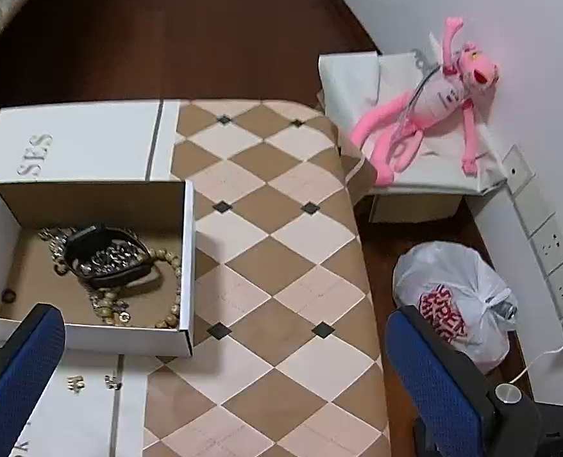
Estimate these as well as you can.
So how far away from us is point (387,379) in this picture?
approx. 29.1 in

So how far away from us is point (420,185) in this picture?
approx. 30.1 in

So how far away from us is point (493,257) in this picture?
approx. 32.2 in

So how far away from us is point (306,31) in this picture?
approx. 56.3 in

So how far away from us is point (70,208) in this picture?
approx. 12.1 in

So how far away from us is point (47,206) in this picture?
approx. 11.8 in

